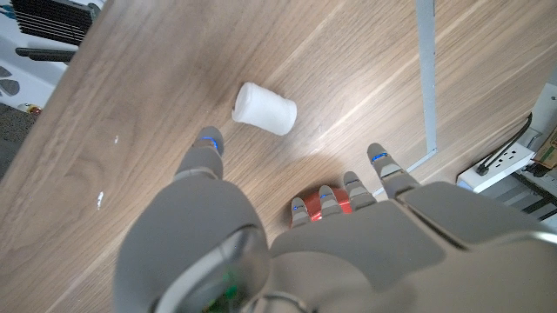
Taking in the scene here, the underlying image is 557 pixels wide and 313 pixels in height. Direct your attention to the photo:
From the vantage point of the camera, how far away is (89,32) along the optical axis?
0.415 ft

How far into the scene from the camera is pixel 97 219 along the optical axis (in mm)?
225

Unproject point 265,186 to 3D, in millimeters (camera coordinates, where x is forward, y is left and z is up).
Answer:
(285, 20, -28)

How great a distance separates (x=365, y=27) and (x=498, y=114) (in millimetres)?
392

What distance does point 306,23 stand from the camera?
0.536ft

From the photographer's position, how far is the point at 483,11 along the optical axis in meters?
0.213

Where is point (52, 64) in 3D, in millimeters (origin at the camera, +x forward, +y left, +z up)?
(536, 630, 259)

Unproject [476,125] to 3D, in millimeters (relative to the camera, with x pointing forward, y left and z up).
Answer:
(374, -382, 72)

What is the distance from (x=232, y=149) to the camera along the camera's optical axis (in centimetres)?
22.2

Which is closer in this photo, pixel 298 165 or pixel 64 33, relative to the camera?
pixel 298 165

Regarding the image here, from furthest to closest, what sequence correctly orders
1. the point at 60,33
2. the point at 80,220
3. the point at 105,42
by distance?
the point at 60,33
the point at 80,220
the point at 105,42

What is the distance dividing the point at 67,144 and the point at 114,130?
3.8 centimetres

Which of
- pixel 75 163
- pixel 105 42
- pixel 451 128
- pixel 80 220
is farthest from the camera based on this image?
pixel 451 128

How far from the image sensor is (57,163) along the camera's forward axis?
17.2cm

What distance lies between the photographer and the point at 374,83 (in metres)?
0.227

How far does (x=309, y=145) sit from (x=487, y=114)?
366 mm

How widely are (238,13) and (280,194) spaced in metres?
0.224

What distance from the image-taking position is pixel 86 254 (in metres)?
0.256

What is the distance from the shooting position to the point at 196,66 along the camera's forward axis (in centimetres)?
15.8

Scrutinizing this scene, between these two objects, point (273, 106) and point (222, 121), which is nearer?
point (273, 106)

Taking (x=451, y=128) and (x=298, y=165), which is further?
(x=451, y=128)

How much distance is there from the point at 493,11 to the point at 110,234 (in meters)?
0.517

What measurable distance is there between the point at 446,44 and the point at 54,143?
15.87 inches
